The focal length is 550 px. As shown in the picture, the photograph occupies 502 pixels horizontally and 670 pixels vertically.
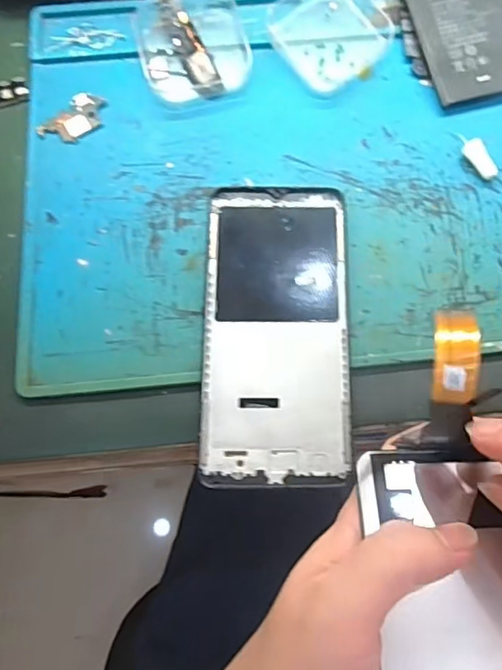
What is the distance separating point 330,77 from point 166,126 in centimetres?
10.3

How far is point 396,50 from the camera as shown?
328mm

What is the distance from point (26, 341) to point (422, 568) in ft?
0.718

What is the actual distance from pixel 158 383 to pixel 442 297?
6.14 inches

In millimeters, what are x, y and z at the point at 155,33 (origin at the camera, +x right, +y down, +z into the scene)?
(-57, -183, 335)

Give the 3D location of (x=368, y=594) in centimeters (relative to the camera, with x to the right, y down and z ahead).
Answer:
(3.8, 8.3, 17.4)

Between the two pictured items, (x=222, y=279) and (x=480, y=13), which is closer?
(x=222, y=279)

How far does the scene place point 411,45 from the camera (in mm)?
327

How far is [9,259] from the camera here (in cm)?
30.9

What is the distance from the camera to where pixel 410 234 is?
0.298 m

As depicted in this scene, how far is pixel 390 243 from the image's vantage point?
0.298 metres

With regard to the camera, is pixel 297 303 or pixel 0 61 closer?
pixel 297 303

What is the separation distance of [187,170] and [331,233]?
93 mm

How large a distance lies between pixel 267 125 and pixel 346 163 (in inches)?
2.08

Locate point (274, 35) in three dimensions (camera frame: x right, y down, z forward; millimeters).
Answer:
(15, -181, 329)

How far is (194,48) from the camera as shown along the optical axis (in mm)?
327

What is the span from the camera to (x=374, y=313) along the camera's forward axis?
0.287m

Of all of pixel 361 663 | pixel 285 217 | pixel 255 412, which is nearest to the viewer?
pixel 361 663

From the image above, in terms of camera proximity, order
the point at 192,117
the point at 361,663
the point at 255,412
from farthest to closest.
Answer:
1. the point at 192,117
2. the point at 255,412
3. the point at 361,663

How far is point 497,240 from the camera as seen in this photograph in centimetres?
29.4

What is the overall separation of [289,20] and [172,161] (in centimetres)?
11.6

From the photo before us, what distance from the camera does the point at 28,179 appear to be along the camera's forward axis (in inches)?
12.62

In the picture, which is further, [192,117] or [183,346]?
[192,117]
